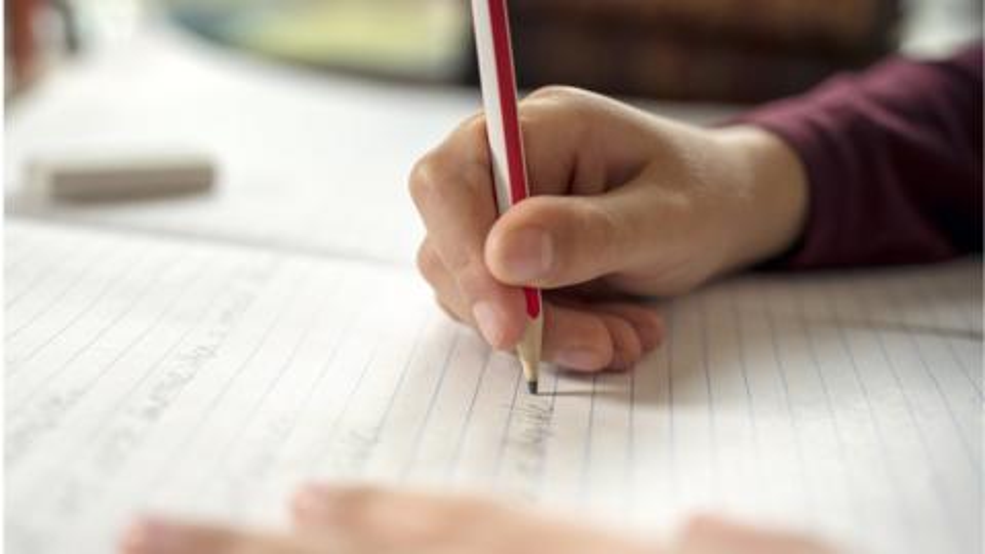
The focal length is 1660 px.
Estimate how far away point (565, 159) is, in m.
0.338
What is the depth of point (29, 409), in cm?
28.9
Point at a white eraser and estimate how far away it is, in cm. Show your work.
Position in the image: (120, 175)
Edges: (27, 177), (214, 173)
Apparent span = √((214 - 27)² + (177 - 173)²) = 187 px
Actual span ≈ 4.7 cm
Depth = focal length · actual span / apparent span = 1660 · 4.7 / 187 = 41.7 cm
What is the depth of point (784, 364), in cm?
32.8
